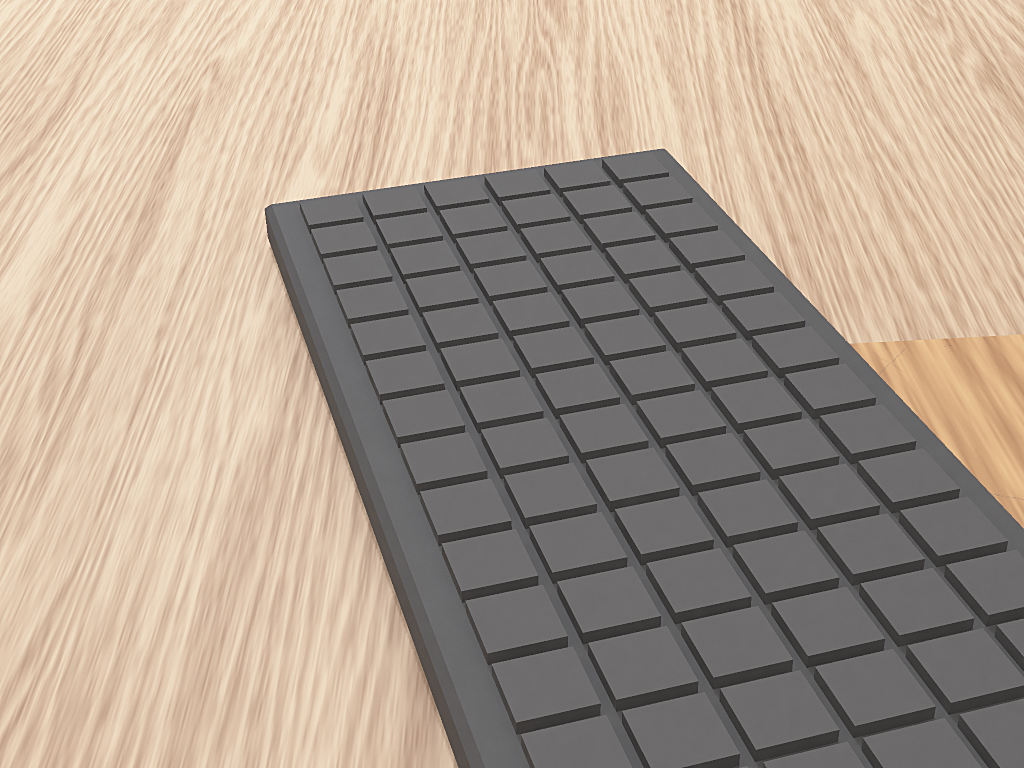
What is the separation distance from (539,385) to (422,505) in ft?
0.173

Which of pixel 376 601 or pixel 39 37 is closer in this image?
pixel 376 601

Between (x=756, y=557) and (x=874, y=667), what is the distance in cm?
3.7

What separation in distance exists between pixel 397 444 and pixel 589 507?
0.167ft

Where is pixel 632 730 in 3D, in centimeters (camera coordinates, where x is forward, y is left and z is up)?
(27.5, -2.1, -6.1)

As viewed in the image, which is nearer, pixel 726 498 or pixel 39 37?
pixel 726 498

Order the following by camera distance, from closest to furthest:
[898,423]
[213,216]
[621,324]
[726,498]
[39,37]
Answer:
1. [726,498]
2. [898,423]
3. [621,324]
4. [213,216]
5. [39,37]

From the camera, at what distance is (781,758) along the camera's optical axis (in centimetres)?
26.8

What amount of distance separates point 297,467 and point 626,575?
10.0 cm

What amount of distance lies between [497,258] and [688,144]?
5.19 inches

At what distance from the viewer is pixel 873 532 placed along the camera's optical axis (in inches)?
12.64

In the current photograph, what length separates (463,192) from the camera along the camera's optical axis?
1.520 ft

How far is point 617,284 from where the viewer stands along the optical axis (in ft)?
1.356

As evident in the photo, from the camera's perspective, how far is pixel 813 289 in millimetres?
444

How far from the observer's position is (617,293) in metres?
0.409

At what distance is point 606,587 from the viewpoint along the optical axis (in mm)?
308

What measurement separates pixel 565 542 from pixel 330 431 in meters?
0.090

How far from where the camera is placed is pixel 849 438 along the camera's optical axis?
35.0 cm

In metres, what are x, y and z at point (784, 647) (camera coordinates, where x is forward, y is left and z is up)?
(0.292, -0.051, -0.050)

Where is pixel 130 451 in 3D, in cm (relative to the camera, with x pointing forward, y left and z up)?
(38.2, 9.4, -1.7)

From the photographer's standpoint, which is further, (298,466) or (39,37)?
(39,37)

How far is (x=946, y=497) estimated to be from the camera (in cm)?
33.4

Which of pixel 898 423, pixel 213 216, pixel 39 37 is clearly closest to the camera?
pixel 898 423
